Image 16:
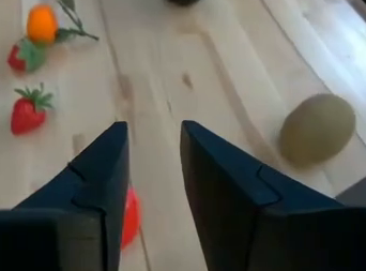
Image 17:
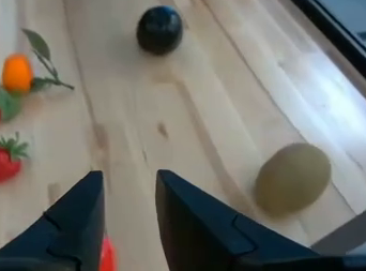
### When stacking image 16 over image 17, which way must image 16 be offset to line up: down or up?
down

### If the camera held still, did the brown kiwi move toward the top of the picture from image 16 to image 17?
no

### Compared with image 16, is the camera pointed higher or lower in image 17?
higher

